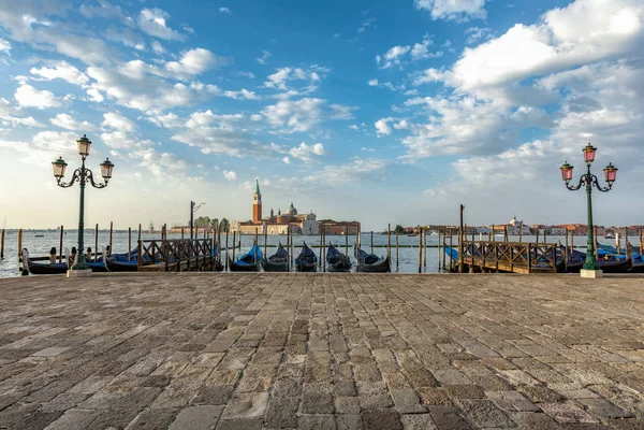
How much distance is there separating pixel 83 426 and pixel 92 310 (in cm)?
415

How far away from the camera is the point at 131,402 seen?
2498 millimetres

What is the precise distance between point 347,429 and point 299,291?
5.71 meters

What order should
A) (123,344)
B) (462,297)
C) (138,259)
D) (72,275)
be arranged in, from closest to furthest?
(123,344) < (462,297) < (72,275) < (138,259)

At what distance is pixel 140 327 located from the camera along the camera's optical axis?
15.1ft

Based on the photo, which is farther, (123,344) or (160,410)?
(123,344)

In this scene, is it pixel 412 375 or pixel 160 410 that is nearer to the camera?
pixel 160 410

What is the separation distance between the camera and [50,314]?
5.37 metres

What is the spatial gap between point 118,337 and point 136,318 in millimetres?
980

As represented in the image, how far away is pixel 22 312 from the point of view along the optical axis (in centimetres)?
555

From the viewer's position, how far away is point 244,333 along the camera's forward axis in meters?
4.27

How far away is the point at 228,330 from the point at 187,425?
226 centimetres

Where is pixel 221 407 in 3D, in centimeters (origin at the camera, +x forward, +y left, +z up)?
(240, 68, -131)

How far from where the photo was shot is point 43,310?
569cm

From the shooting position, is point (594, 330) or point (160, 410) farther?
point (594, 330)

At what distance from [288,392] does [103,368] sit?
70.3 inches

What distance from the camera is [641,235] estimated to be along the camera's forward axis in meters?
27.3

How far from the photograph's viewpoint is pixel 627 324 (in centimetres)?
480

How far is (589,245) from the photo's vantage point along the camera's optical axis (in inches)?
424

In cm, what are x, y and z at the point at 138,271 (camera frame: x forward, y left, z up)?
(1263, 656, -202)

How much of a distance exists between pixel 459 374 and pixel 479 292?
17.1ft

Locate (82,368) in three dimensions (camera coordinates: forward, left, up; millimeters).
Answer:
(3170, 2158, -1376)

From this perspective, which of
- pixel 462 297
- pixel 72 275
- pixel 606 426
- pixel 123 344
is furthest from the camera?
pixel 72 275
